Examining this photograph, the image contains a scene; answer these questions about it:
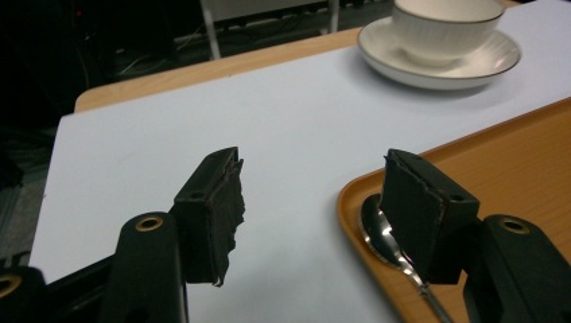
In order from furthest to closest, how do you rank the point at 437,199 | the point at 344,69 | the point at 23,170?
the point at 23,170 → the point at 344,69 → the point at 437,199

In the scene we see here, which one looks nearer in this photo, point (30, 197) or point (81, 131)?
point (81, 131)

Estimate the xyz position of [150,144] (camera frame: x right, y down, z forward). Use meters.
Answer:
(-0.134, -0.016, 0.291)

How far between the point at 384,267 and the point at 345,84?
231mm

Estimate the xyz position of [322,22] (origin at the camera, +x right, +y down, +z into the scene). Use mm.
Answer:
(280, -1011, 2112)

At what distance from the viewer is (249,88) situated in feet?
1.174

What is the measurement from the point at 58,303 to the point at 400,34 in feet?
1.219

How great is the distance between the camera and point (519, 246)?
6.1 cm

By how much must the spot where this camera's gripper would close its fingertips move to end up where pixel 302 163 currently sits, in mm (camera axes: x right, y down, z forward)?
(6, -4, 148)

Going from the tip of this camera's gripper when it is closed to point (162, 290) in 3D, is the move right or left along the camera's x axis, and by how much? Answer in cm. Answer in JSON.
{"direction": "left", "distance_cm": 3.2}

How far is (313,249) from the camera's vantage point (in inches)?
7.90

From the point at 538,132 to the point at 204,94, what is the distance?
0.347 meters

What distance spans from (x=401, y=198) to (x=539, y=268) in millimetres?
40

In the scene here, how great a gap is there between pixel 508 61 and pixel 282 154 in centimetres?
27.6

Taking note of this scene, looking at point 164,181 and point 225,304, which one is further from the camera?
point 164,181

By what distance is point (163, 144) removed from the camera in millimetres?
290

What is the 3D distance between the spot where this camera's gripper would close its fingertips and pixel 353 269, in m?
0.105

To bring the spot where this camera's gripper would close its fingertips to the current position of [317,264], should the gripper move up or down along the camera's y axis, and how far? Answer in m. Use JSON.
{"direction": "down", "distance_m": 0.062}

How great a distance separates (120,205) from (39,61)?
115.8 cm

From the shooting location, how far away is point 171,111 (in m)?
0.332

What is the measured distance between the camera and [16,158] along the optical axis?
1.212 meters

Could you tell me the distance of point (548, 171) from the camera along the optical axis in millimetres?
234

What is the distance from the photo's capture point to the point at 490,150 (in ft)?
0.835

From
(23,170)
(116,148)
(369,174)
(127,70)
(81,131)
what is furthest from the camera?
(127,70)

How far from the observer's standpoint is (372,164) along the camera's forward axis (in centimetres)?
25.5

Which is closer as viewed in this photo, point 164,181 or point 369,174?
point 369,174

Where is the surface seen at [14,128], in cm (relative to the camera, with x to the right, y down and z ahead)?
(-104.9, -12.7, 112.4)
